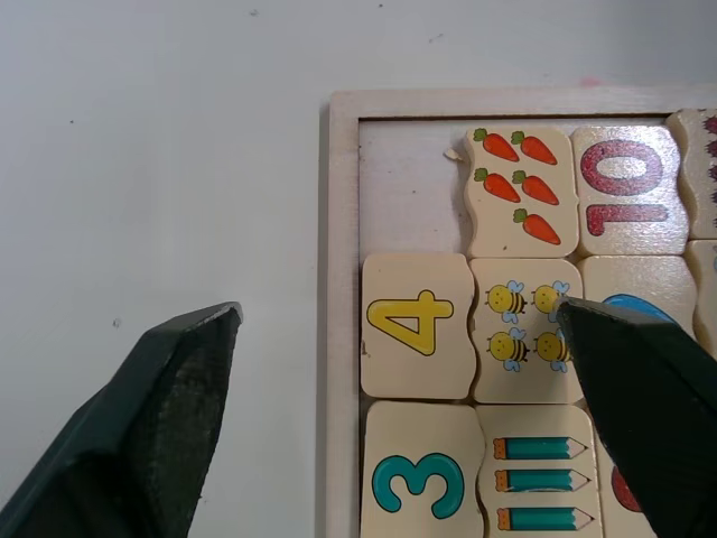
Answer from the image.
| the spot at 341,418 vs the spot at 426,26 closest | The spot at 341,418 |
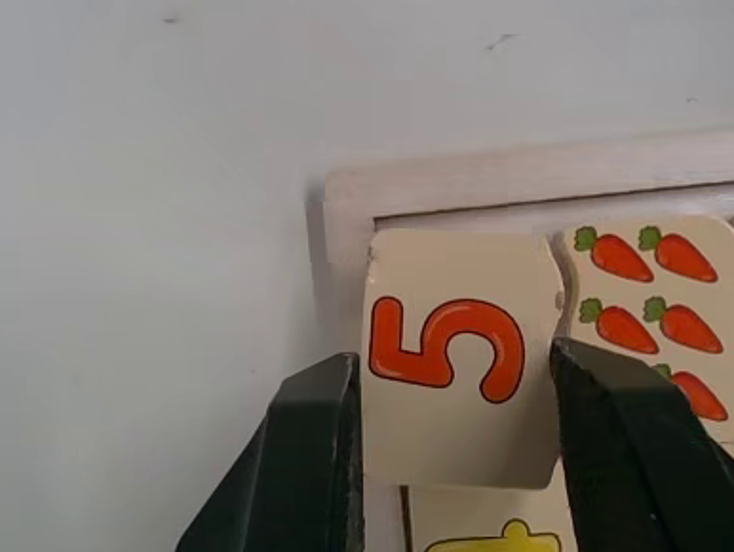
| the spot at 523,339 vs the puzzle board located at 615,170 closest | The spot at 523,339 |
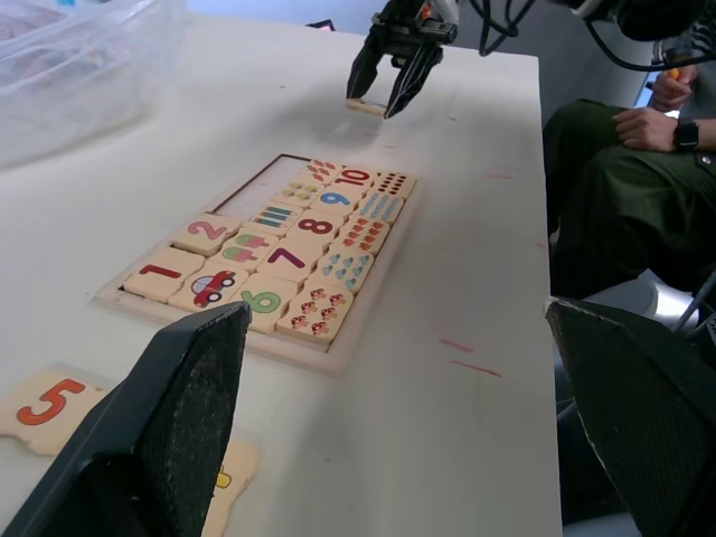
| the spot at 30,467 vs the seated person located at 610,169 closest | The spot at 30,467 |
